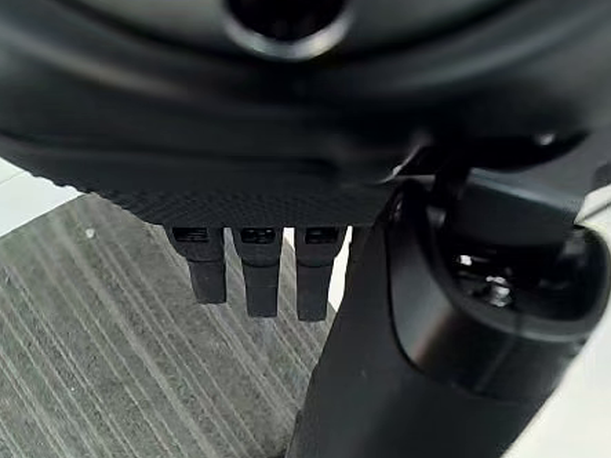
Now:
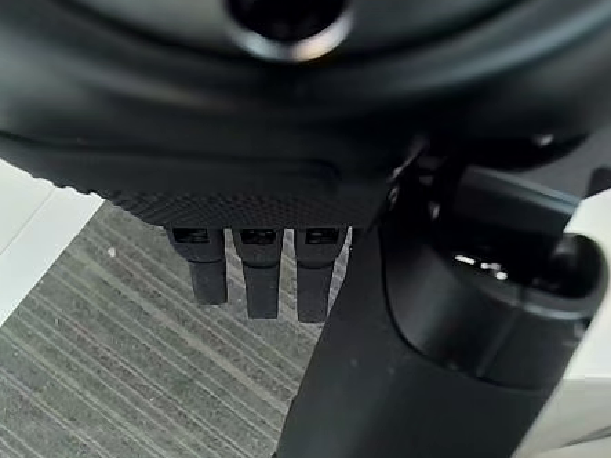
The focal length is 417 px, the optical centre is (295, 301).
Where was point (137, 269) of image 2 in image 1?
[108, 258]
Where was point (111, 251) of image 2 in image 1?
[89, 232]
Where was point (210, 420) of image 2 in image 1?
[125, 429]
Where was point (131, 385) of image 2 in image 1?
[58, 368]
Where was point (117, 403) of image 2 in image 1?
[36, 382]
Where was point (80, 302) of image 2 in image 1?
[38, 270]
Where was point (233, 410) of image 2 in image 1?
[151, 426]
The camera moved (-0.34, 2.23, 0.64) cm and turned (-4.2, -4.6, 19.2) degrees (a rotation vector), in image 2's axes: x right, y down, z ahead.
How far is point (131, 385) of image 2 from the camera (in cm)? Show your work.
Match in image 1: (58, 368)
Lens distortion: small
Corrected for the turn = (58, 368) rotated by (4.2, 4.6, -19.2) degrees = (131, 400)
Shift in y = 400 - 385 = 15 px
Pixels from centre = 400 - 301 = 99 px
Depth = (focal length * move down - pixels from centre * move ahead) / shift = (417 * 2.23 - 99 * 0.64) / 15 = (929.91 - 63.36) / 15 = 866.55 / 15 = 57.8 cm
